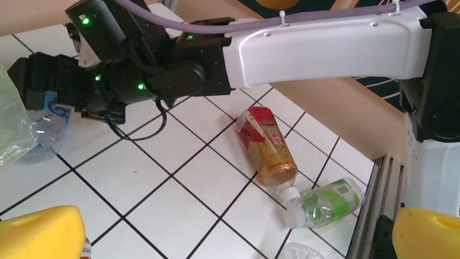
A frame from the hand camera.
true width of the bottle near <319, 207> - 57 mm
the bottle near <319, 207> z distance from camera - 501 mm
